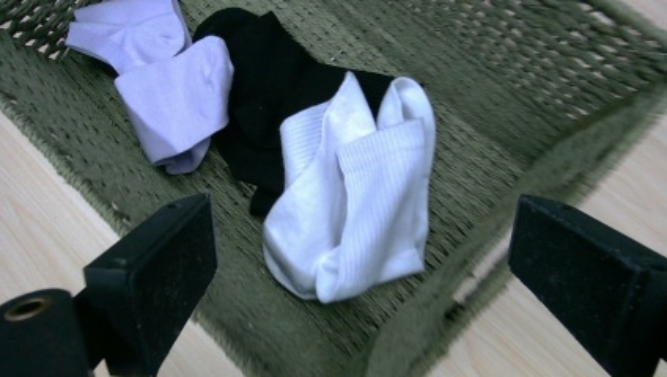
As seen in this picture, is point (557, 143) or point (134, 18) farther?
point (134, 18)

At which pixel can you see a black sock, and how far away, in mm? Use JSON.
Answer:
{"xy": [263, 87], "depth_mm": 279}

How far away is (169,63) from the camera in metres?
0.276

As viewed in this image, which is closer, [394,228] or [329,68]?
[394,228]

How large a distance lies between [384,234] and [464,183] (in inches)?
3.36

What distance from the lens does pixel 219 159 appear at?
0.292 m

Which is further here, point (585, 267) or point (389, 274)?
point (389, 274)

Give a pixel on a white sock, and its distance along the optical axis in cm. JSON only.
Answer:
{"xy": [354, 195], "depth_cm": 24.4}

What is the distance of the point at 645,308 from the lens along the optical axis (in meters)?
0.061

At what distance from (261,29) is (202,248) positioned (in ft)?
0.800

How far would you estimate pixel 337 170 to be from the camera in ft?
0.817

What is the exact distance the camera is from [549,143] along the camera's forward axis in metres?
0.271

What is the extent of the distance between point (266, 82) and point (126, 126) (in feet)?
0.446

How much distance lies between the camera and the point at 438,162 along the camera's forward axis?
279mm

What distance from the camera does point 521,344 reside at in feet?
0.849

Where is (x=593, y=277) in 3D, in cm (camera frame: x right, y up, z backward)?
(5.4, -1.8, -7.0)

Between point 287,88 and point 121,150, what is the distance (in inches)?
5.37

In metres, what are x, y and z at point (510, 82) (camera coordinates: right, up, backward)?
(0.142, 0.085, -0.273)

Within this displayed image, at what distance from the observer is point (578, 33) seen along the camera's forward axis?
197mm
